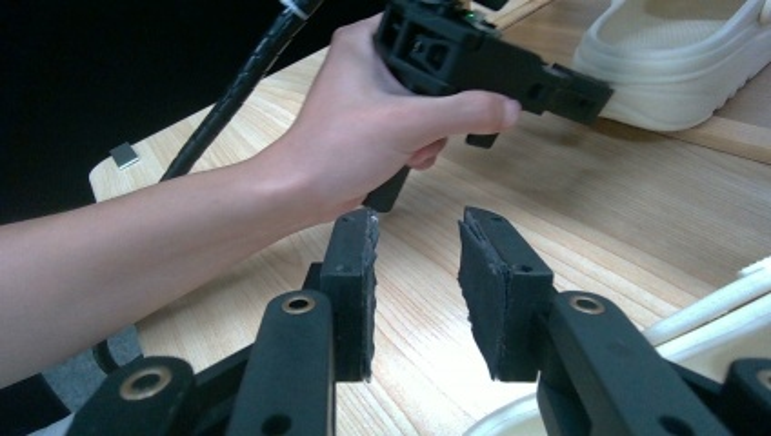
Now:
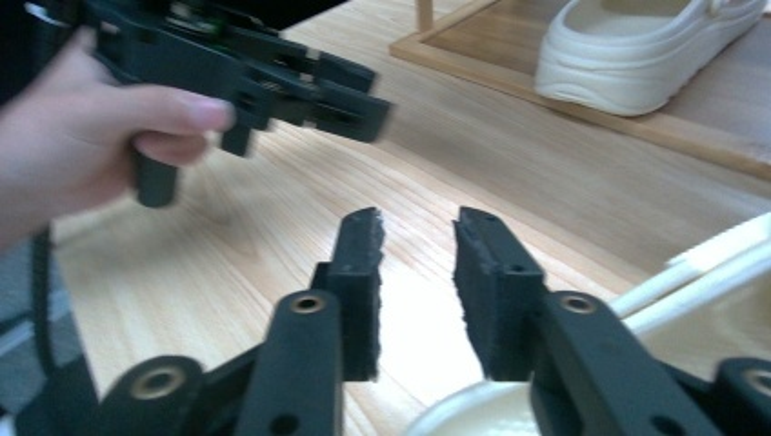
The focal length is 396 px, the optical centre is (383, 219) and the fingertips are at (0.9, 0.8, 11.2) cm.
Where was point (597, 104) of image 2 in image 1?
[634, 120]
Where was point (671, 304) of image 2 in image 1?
[746, 315]
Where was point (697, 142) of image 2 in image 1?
[761, 146]
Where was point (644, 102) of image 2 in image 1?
[687, 117]
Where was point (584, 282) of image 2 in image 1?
[640, 294]
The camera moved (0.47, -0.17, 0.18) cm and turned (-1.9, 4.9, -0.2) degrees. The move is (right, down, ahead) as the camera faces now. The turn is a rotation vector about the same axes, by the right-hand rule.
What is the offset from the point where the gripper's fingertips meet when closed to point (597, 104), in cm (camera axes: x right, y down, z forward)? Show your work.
In image 1: (634, 120)
Lens distortion: small
With the camera's turn undone = (634, 120) rotated by (1.9, -4.9, 0.2) degrees = (591, 112)
Parallax in y = 112 - 104 = 8 px, too small to triangulate
Depth by eye: about 24.6 cm
Right of the camera = (x - centre x) * depth / focal length = (597 - 383) * 24.6 / 396 = 13.3 cm
Down from the camera = (y - centre y) * depth / focal length = (104 - 219) * 24.6 / 396 = -7.1 cm
From the fingertips = (right, down, depth) - fingertips = (13.3, -7.1, 24.6) - (0.9, 0.8, 11.2) = (12.4, -7.9, 13.4) cm
Is that point where the fingertips would close? no
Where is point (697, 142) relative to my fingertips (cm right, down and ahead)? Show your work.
In image 1: (761, 146)
Lens distortion: small
With the camera's turn undone = (761, 146) rotated by (1.9, -4.9, 0.2) degrees = (703, 139)
Parallax in x = 703 - 697 = 6 px, too small to triangulate
Depth by eye: about 23.5 cm
Right of the camera: about 18.8 cm
Down from the camera: about -4.6 cm
From the fingertips = (right, down, depth) - fingertips = (18.8, -4.6, 23.5) - (0.9, 0.8, 11.2) = (17.9, -5.4, 12.3) cm
Is that point where the fingertips would close? no
